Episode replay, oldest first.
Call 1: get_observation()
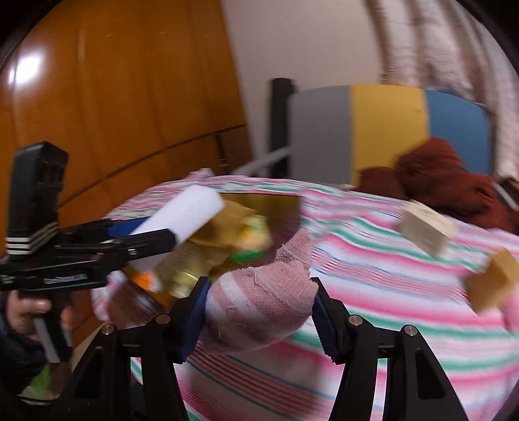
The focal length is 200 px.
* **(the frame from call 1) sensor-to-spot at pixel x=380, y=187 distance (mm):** 438
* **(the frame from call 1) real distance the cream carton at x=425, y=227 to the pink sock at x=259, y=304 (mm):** 294
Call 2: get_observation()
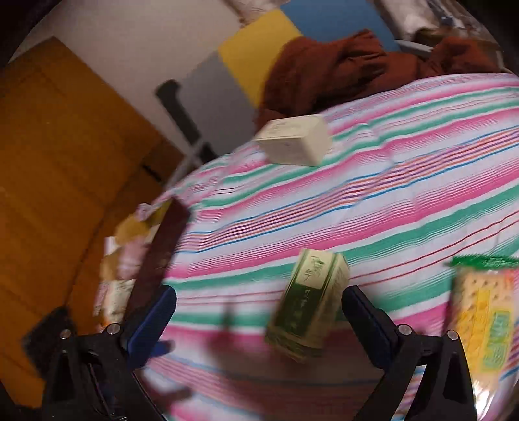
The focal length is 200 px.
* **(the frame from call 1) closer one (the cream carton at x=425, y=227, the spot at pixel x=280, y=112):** cream carton at x=425, y=227
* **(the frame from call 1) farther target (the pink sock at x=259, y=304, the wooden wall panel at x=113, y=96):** wooden wall panel
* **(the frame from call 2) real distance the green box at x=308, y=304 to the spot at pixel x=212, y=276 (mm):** 131
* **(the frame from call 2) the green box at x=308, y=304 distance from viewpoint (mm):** 120
